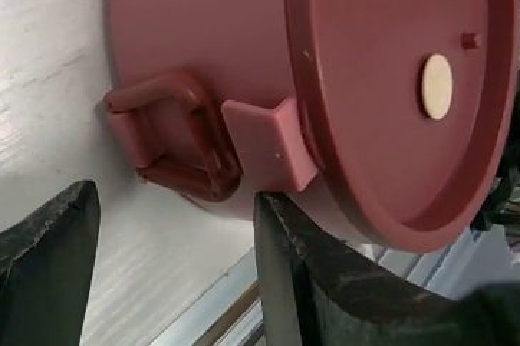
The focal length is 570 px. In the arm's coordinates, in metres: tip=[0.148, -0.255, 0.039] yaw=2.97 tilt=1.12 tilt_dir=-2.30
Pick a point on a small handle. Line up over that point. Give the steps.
Small handle: pixel (213, 184)
Where the gripper would land: (107, 188)
Gap right in the image ≈ 0.004 m
Gap up in the image ≈ 0.004 m
Image right, in the arm's axes = (cos(yaw), sin(yaw)) = (cos(2.97), sin(2.97)) = (-0.985, 0.171)
Image up, in the arm's axes = (-sin(yaw), cos(yaw)) = (-0.171, -0.985)
Move = gap right × image right + gap up × image up = 0.004 × (-0.985, 0.171) + 0.004 × (-0.171, -0.985) = (-0.005, -0.003) m
New position = tip + move = (0.148, -0.255) + (-0.005, -0.003) = (0.143, -0.258) m
Length of the move = √((-0.005)² + (-0.003)²) = 0.006 m
Already lined up (within 0.02 m)? 0.006 < 0.02, so yes
